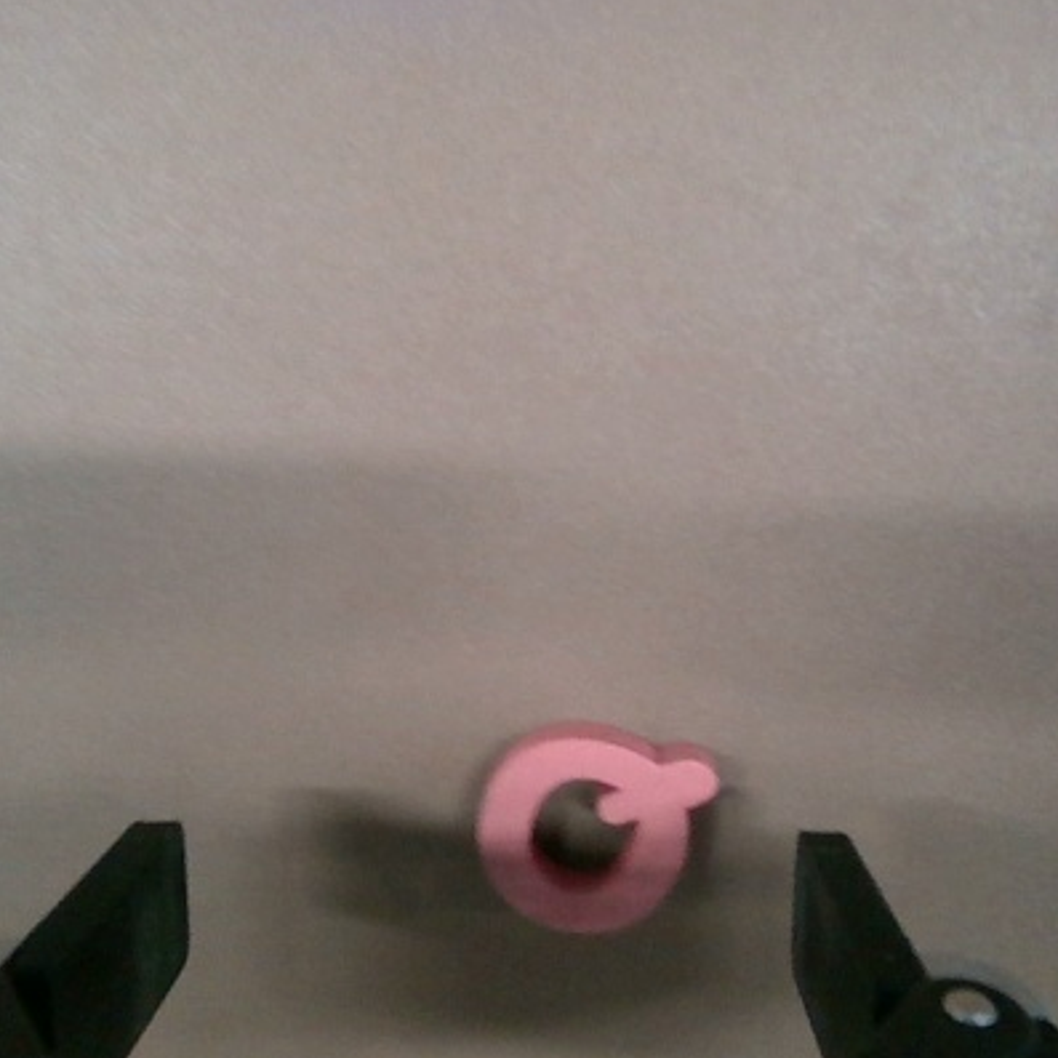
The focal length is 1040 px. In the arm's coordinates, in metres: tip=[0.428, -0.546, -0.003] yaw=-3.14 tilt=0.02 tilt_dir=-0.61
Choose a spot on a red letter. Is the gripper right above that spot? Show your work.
Red letter: at (595, 830)
Where the gripper would land: (492, 881)
Gap right in the image ≈ 0.017 m
Gap up in the image ≈ 0.006 m
Image right, in the arm's axes = (cos(yaw), sin(yaw)) = (cos(-3.14), sin(-3.14)) = (-1.000, -0.002)
Image up, in the arm's axes = (-sin(yaw), cos(yaw)) = (0.002, -1.000)
Move = gap right × image right + gap up × image up = 0.017 × (-1.000, -0.002) + 0.006 × (0.002, -1.000) = (-0.017, -0.006) m
Goal = tip + move = (0.428, -0.546) + (-0.017, -0.006) = (0.411, -0.552) m
Distance to move = √((-0.017)² + (-0.006)²) = 0.018 m
Lined up (within 0.02 m)? 0.018 < 0.02, so yes
